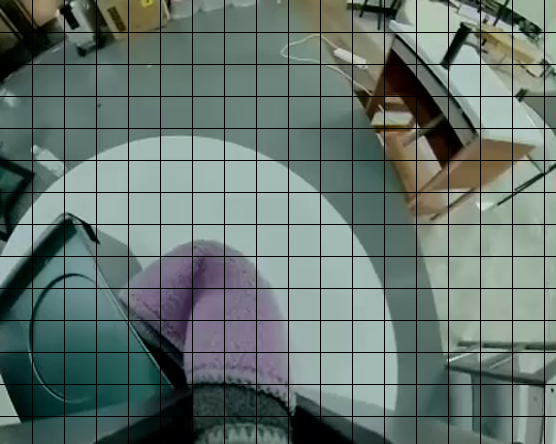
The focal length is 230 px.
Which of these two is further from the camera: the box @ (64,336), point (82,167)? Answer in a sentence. Comparing point (82,167) and the box @ (64,336), the more distant object is point (82,167).
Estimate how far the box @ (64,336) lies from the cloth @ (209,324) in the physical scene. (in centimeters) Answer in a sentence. distance from the cloth @ (209,324) to the box @ (64,336) is roughly 11.6 cm
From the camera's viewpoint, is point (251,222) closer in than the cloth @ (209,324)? No.
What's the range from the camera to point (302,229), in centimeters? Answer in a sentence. The depth of point (302,229) is 21.3 cm.
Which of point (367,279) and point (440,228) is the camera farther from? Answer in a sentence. Ranking point (367,279) and point (440,228) by depth, the farther comes out as point (440,228).
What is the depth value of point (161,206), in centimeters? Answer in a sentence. In camera coordinates, point (161,206) has a depth of 22.3 cm.
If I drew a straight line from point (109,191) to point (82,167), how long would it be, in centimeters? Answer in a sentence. The distance of point (109,191) from point (82,167) is about 6.6 cm.
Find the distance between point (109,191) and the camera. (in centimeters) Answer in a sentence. The estimated depth of point (109,191) from the camera is 23.0 cm.
